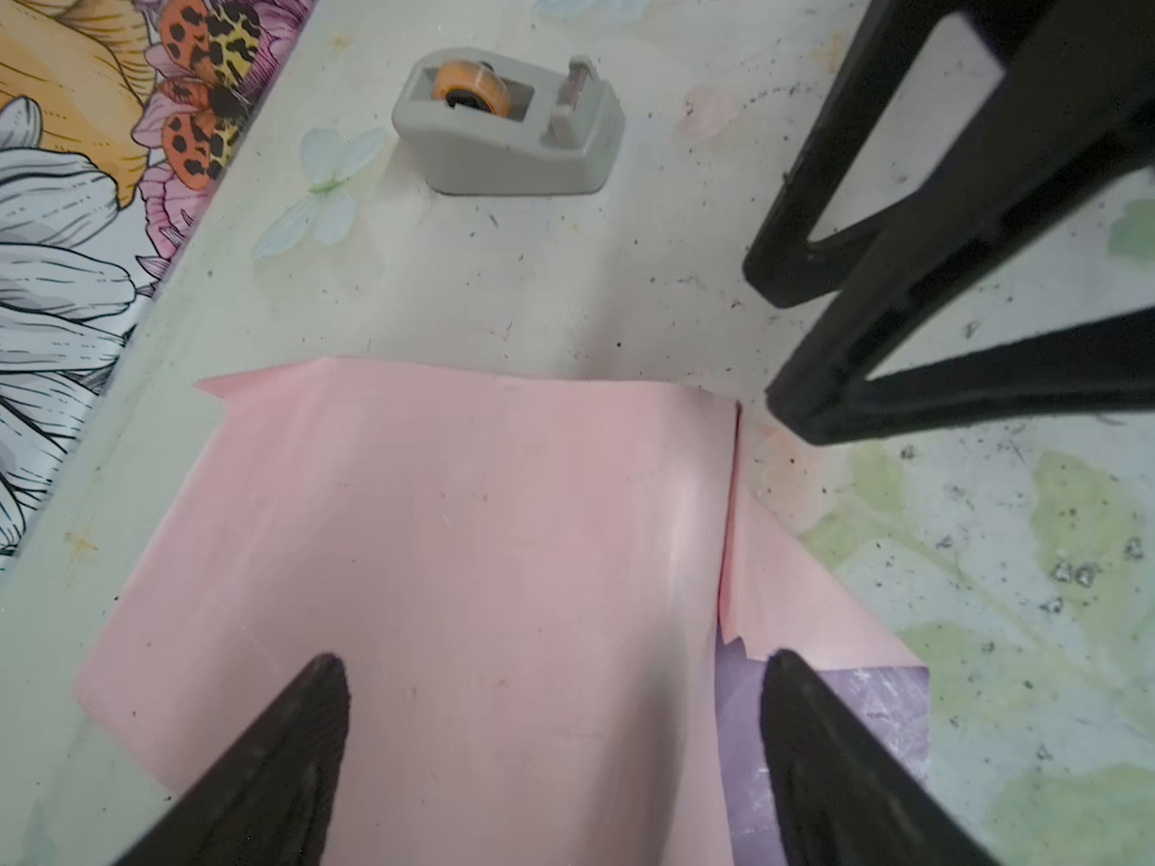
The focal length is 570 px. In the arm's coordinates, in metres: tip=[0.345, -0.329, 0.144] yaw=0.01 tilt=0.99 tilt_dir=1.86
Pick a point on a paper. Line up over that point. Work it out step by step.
Paper: at (461, 528)
Spot straight below the gripper: (632, 688)
Error right in the picture: about -0.050 m
Error up in the picture: about 0.039 m
Picture right, in the arm's axes = (cos(yaw), sin(yaw)) = (cos(0.01), sin(0.01)) = (1.000, 0.010)
Picture up, in the arm's axes = (-sin(yaw), cos(yaw)) = (-0.010, 1.000)
Move = error right * picture right + error up * picture up = -0.050 * (1.000, 0.010) + 0.039 * (-0.010, 1.000) = (-0.050, 0.038) m
New position = tip + move = (0.345, -0.329) + (-0.050, 0.038) = (0.295, -0.291) m
Distance to move = sqrt((-0.050)^2 + 0.038^2) = 0.063 m
Already lined up (within 0.02 m)? 0.063 >= 0.02, so no
